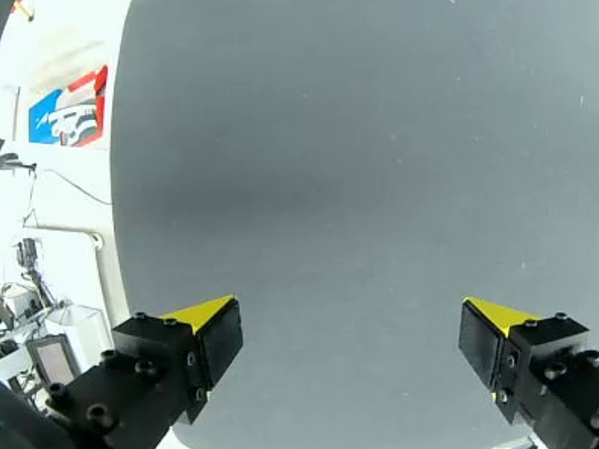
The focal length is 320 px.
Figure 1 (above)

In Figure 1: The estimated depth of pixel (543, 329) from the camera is 64 mm.
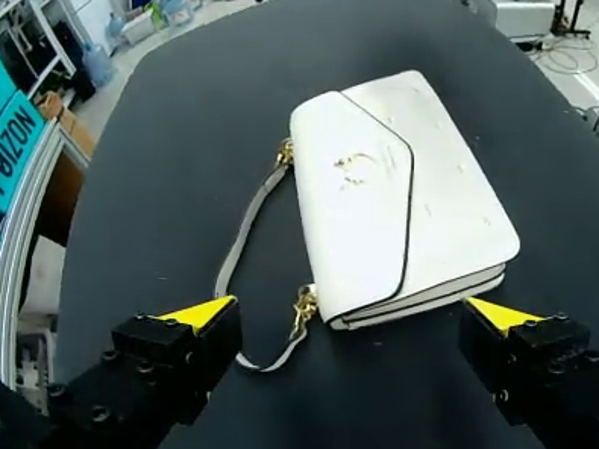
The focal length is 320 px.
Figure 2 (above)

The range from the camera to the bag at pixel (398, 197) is 214 mm.
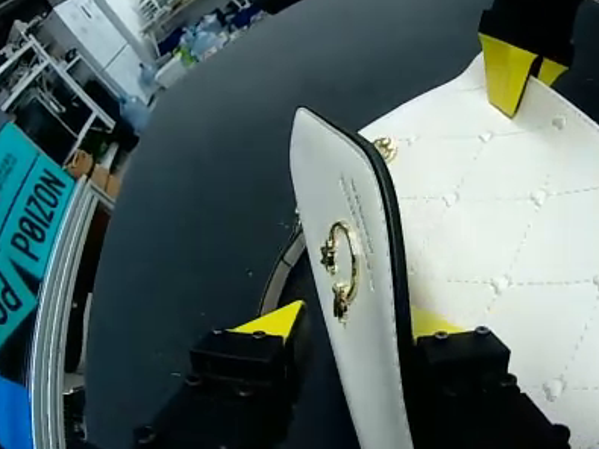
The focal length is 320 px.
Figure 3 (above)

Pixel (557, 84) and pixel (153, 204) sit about 451 mm from each other.
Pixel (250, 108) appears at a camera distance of 376 mm.
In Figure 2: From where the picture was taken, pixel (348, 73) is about 388 mm away.
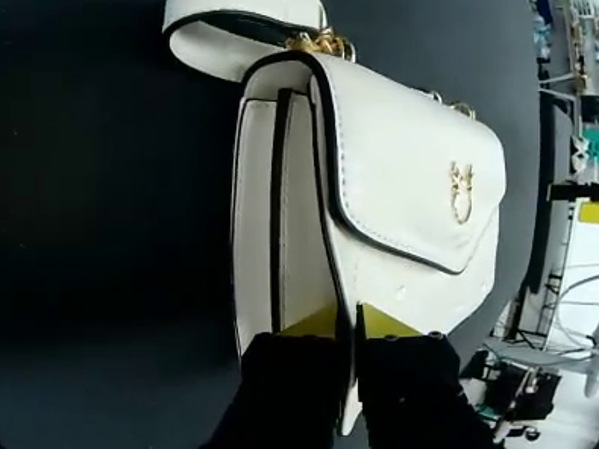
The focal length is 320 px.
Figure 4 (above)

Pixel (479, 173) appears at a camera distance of 175 mm.
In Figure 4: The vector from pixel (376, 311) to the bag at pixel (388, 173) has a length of 50 mm.
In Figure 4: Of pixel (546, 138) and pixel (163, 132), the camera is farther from pixel (546, 138).
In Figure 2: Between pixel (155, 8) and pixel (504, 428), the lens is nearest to pixel (504, 428).
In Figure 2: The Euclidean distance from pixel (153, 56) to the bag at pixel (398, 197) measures 716 mm.
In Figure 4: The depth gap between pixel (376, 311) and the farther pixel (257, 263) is 24 mm.
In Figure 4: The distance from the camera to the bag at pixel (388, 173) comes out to 113 mm.
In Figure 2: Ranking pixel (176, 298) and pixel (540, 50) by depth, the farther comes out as pixel (540, 50).
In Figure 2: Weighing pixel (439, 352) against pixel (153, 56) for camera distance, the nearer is pixel (439, 352).
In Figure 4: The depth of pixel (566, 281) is 3408 mm.
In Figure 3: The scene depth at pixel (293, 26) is 479 mm.
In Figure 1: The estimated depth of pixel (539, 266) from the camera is 290 mm.
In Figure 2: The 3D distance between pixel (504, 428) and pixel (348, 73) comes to 425 mm.
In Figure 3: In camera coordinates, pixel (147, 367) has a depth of 250 mm.
